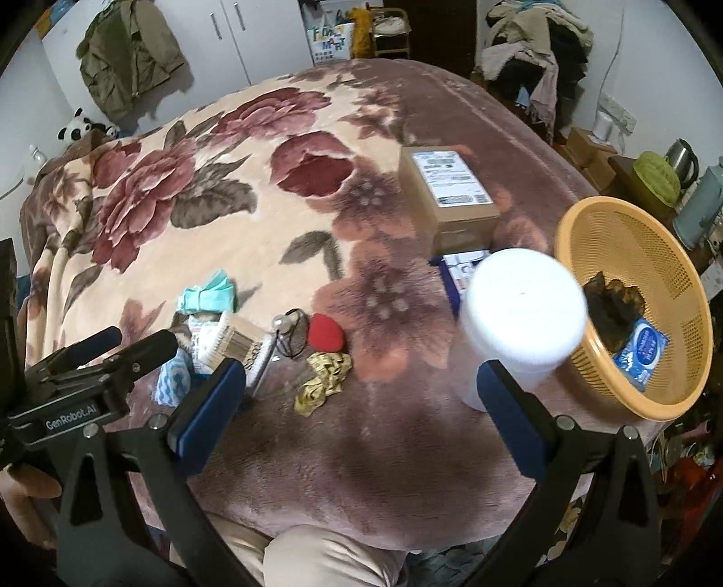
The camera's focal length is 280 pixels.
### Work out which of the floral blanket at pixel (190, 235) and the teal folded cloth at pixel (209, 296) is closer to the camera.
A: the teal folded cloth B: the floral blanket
A: the teal folded cloth

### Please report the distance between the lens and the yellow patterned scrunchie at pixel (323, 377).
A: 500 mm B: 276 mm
B: 276 mm

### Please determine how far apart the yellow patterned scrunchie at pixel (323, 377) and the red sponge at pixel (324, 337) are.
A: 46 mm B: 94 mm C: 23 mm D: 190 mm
A: 46 mm

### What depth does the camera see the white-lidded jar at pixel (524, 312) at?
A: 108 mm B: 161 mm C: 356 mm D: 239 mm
B: 161 mm

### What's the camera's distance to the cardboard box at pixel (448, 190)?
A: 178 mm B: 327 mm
B: 327 mm

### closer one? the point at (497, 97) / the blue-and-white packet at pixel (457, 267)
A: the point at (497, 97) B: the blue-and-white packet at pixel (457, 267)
B: the blue-and-white packet at pixel (457, 267)

